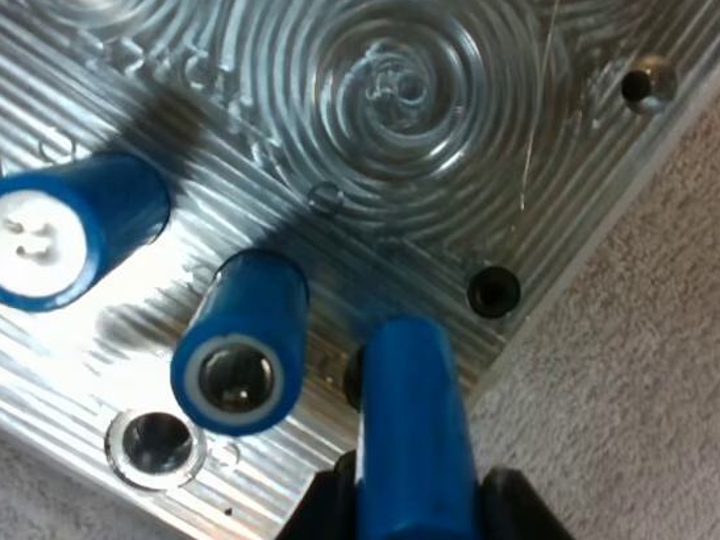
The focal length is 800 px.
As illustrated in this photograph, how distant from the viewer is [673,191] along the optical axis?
208 mm

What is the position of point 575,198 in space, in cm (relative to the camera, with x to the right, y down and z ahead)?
(4.1, -1.3, 15.1)

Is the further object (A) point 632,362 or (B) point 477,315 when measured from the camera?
(A) point 632,362

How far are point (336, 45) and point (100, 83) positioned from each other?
4.1 centimetres

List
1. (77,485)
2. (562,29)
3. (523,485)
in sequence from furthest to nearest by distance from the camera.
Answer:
1. (77,485)
2. (562,29)
3. (523,485)

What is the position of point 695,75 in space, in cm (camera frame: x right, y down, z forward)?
(6.1, -3.5, 14.7)

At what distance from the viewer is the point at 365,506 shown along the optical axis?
91 millimetres

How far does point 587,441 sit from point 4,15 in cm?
17.6

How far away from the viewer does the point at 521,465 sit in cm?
22.4

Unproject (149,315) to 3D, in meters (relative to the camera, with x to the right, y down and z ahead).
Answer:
(-0.039, 0.009, 0.151)

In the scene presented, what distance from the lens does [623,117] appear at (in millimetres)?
148

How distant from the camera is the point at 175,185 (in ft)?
0.48

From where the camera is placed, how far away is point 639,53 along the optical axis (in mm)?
146

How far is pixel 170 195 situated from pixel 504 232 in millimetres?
62

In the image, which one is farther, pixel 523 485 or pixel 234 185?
pixel 234 185

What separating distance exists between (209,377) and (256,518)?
62 mm

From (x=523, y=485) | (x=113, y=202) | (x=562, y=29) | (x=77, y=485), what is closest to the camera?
(x=523, y=485)

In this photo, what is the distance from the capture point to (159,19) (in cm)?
13.9

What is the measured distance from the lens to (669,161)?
20.6cm

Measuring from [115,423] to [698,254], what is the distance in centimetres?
15.2

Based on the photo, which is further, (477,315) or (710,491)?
(710,491)

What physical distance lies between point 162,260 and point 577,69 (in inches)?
3.27

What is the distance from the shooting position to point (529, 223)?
0.498 ft
